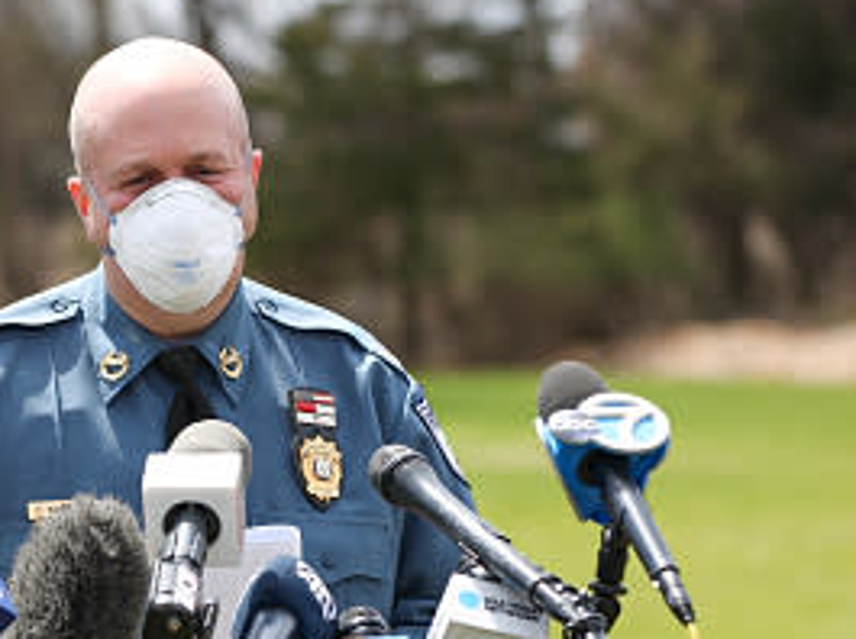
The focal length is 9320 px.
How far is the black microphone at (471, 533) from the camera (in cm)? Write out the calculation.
Opposite edges: (375, 453), (577, 627)
True size across the line of sight ≈ 21.3 cm
Size in the image = √((577 - 375)² + (627 - 453)²) = 267 px
Depth = focal length · true size / size in the image = 9320 · 21.3 / 267 = 743.5 cm
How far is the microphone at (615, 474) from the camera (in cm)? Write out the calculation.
Opposite edges: (571, 361), (694, 627)
True size across the line of sight ≈ 23.3 cm
Size in the image = √((694 - 571)² + (627 - 361)²) = 293 px
Depth = focal length · true size / size in the image = 9320 · 23.3 / 293 = 741.1 cm
